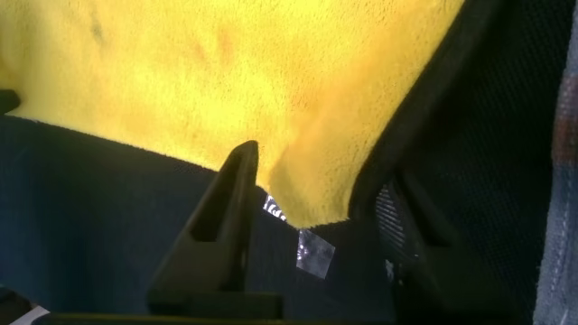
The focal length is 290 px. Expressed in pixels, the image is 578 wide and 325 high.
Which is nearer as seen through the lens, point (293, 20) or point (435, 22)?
point (435, 22)

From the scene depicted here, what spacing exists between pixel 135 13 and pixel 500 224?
0.200 metres

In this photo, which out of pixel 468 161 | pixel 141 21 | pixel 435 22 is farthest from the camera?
pixel 141 21

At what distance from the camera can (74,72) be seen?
7.03 inches

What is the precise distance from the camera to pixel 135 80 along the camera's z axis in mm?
162

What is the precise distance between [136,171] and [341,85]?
147mm

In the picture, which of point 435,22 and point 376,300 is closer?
point 435,22

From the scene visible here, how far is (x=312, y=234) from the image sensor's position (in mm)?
157

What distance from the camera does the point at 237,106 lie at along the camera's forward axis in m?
0.142

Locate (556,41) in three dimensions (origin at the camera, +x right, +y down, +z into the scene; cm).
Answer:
(9.1, -4.2, 9.8)

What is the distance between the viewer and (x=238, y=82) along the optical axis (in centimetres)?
13.9

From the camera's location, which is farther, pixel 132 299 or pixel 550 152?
pixel 132 299

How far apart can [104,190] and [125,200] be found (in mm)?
21

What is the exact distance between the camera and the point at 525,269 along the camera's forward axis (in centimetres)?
12.2

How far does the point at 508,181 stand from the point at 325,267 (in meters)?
0.095

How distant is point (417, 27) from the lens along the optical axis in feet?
0.330

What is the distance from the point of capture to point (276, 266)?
0.565 ft

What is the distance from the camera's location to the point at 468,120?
0.376 feet

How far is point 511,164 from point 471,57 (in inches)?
1.78

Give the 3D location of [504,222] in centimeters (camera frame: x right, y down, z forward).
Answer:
(9.0, 2.4, 12.0)

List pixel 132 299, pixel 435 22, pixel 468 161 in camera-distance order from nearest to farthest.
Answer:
1. pixel 435 22
2. pixel 468 161
3. pixel 132 299

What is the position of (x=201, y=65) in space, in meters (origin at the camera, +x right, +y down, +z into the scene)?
(-0.042, -0.049, 0.144)

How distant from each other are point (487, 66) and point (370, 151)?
52 mm
